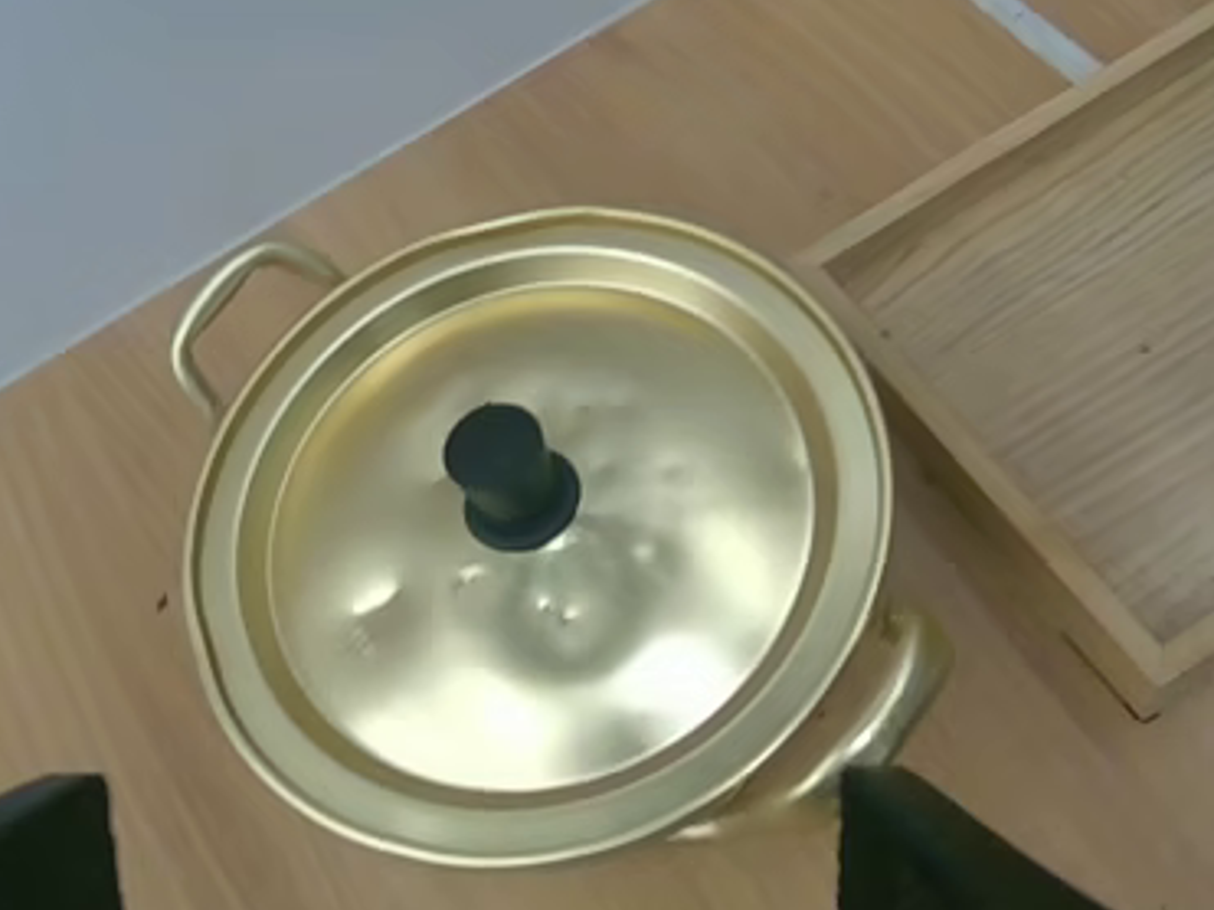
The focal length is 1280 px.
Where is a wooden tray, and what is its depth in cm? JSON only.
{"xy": [1202, 328], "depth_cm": 35.6}
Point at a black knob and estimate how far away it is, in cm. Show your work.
Position in the image: (518, 486)
Opposite edges: (459, 419), (552, 538)
Size in pixels = √((552 - 459)² + (538 - 419)²) = 151 px
Physical size ≈ 3.4 cm
Distance from the camera = focal length · physical size / size in pixels = 1280 · 3.4 / 151 = 28.8 cm
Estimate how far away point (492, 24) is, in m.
0.446
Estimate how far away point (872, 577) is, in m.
0.272
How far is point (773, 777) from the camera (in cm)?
25.2
